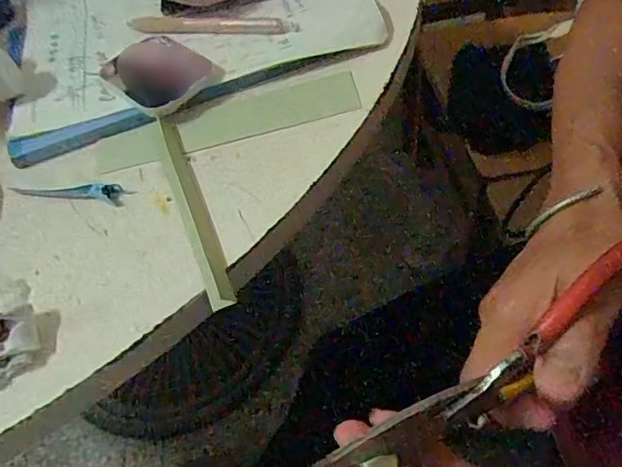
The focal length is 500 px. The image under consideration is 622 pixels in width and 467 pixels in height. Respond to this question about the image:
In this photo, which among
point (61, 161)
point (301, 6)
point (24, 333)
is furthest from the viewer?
point (301, 6)

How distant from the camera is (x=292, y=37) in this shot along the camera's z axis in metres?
0.39

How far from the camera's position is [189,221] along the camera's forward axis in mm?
320

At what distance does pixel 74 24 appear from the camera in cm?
45.7

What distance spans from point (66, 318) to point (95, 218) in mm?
69

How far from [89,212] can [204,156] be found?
0.263ft

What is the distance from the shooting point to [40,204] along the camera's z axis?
1.134 ft

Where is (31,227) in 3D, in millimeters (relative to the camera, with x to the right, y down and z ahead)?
(-177, -5, 336)

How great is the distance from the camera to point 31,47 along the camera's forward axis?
0.45 m

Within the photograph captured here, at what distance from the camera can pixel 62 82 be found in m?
0.40

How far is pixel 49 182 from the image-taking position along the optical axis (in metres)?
0.35

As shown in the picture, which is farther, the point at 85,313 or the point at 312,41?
the point at 312,41

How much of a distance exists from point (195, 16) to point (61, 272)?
22.9 cm

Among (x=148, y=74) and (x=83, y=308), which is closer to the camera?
(x=83, y=308)

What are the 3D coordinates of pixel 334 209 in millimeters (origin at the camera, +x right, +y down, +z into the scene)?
(17, -17, 352)

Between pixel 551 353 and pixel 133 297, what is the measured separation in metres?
0.22

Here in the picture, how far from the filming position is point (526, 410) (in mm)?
242

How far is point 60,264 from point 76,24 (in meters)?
0.26

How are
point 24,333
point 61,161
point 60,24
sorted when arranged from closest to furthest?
point 24,333, point 61,161, point 60,24

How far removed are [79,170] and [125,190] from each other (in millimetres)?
45

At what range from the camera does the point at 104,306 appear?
0.30 metres

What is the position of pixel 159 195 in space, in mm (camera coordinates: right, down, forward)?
(-98, -26, 335)

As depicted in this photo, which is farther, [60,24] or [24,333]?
[60,24]
